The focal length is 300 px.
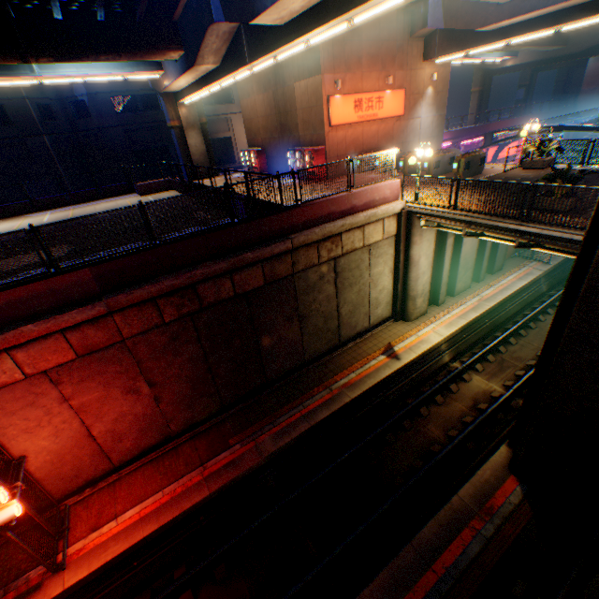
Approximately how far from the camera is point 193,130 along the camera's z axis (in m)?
26.6

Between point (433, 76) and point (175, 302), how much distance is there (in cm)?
2448

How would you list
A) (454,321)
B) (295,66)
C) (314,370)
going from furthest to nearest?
(295,66) → (454,321) → (314,370)

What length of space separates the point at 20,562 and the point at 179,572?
4502mm

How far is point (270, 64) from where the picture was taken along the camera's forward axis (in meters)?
14.6

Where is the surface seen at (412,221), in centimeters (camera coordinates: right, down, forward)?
(502, -348, 1334)

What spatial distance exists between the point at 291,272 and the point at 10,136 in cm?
3504

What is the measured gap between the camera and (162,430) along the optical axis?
10.9 meters

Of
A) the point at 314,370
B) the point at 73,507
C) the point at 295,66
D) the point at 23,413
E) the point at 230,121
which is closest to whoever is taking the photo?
the point at 23,413

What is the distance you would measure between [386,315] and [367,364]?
3.45 meters

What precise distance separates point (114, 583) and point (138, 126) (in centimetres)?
3903

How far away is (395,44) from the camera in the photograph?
1942 centimetres

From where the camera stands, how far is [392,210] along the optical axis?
42.5 ft

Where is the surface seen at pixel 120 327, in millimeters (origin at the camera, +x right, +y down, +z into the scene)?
(-5246, 808, 8766)

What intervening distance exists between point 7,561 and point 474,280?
77.1 ft

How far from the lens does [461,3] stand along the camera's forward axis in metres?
16.8

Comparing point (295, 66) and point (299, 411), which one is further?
point (295, 66)

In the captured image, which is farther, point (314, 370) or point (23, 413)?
point (314, 370)

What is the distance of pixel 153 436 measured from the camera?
1082cm

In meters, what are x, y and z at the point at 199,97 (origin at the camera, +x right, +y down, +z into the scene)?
(-7.35, -14.87, 22.08)

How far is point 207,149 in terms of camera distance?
28078 mm

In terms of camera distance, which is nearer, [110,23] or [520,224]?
[520,224]

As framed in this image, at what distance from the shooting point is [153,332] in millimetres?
9398
